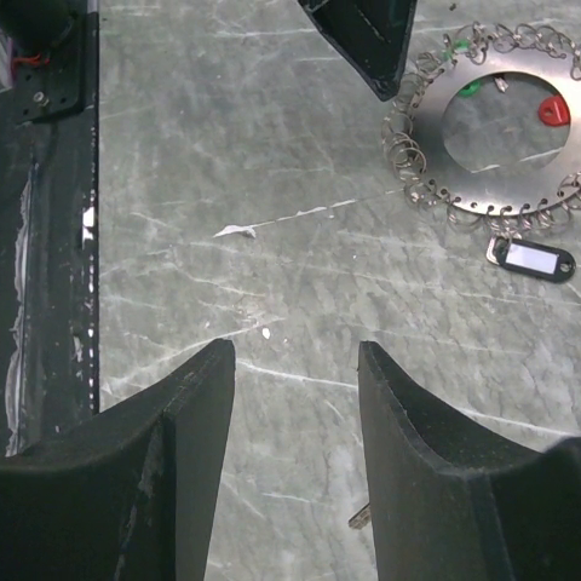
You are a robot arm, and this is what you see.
Prompt: If this photo were placed immediately to the left of another photo, would the red key @ (554, 115) be closer to the join than to this photo's outer edge?
Response: yes

Prompt: If this picture were projected onto a screen, which side would the red key @ (554, 115) be on for the audience in front: left or right?
Response: right

